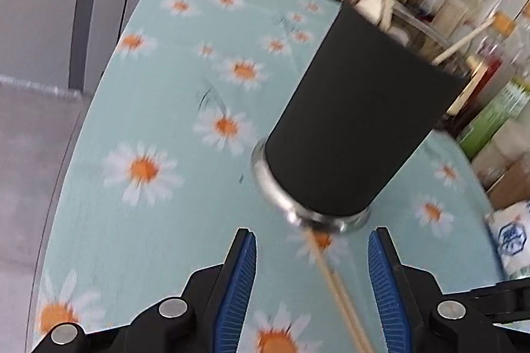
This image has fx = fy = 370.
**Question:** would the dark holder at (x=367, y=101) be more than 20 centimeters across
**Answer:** no

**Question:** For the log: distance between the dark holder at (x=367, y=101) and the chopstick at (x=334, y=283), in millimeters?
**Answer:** ~139 millimeters

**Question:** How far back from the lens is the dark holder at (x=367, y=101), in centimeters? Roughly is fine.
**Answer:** ~24 centimeters

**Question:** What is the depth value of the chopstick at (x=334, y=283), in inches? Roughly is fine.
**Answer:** ~11 inches

